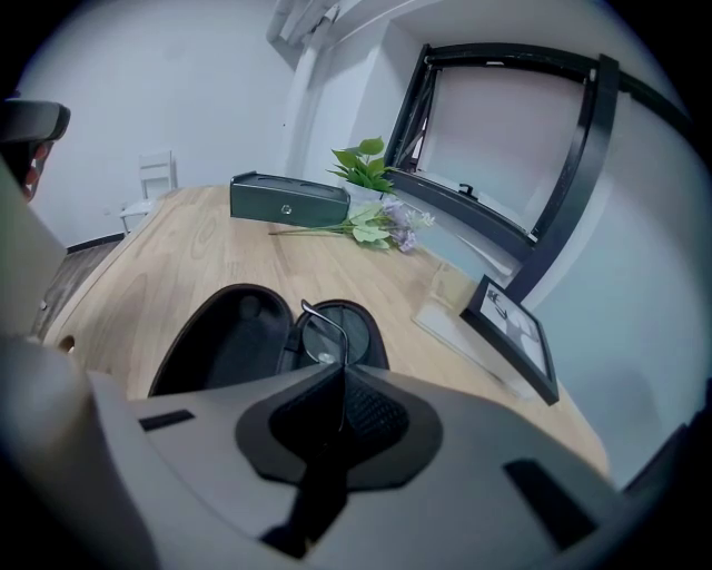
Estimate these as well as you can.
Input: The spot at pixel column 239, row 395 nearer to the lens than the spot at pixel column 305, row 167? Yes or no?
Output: Yes.
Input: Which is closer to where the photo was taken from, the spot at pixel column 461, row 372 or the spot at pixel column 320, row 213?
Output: The spot at pixel column 461, row 372.
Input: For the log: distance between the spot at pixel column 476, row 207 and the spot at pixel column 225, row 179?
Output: 2000 mm.
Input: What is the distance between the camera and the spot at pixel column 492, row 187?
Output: 594 mm.
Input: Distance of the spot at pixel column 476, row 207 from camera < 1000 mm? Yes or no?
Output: Yes.
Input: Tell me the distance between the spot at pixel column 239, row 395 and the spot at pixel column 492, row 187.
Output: 1049 mm.
